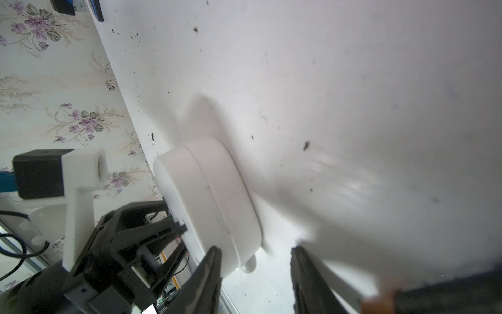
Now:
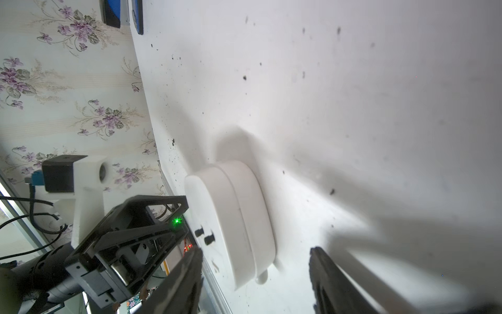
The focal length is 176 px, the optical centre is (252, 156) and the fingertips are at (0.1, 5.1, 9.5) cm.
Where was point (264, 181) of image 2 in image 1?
[236, 154]
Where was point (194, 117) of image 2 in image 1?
[162, 100]
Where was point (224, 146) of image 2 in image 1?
[192, 123]
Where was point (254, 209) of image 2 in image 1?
[226, 188]
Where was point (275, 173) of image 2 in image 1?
[245, 141]
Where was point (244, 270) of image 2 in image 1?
[226, 258]
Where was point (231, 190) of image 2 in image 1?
[197, 168]
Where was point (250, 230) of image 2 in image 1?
[224, 212]
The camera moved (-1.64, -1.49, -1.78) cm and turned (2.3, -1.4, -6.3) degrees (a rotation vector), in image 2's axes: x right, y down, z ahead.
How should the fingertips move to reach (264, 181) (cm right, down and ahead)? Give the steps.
In image 1: (236, 154)
Lens distortion: small
Without the rotation = (236, 154) rotated by (-2.3, 1.4, 6.3) degrees = (240, 160)
Parallax in x = 240 − 264 = -24 px
Pixels from centre = 240 − 252 = -12 px
Depth = (focal length × move right − pixels from centre × move ahead) / parallax = (176 × (-1.64) − (-12) × (-1.78)) / (-24) = (-288.64 − 21.36) / (-24) = -310 / (-24) = 12.9 cm
Right of the camera = (x − centre x) × depth / focal length = (264 − 252) × 12.9 / 176 = 0.9 cm
Down from the camera = (y − centre y) × depth / focal length = (181 − 156) × 12.9 / 176 = 1.8 cm
Offset = (right, down, depth) − fingertips = (0.9, 1.8, 12.9) − (0.1, 5.1, 9.5) = (0.8, -3.3, 3.4) cm
Is that point where the fingertips would close? no
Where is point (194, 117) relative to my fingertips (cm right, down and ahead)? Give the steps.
In image 1: (162, 100)
Lens distortion: small
Without the rotation = (162, 100) rotated by (-2.3, 1.4, 6.3) degrees = (175, 99)
Parallax in x = 175 − 194 = -19 px
Pixels from centre = 175 − 252 = -77 px
Depth = (focal length × move right − pixels from centre × move ahead) / parallax = (176 × (-1.64) − (-77) × (-1.78)) / (-19) = (-288.64 − 137.06) / (-19) = -425.7 / (-19) = 22.4 cm
Right of the camera ≈ -7.4 cm
Down from the camera ≈ -4.6 cm
Offset = (right, down, depth) − fingertips = (-7.4, -4.6, 22.4) − (0.1, 5.1, 9.5) = (-7.5, -9.7, 12.9) cm
Is that point where the fingertips would close? no
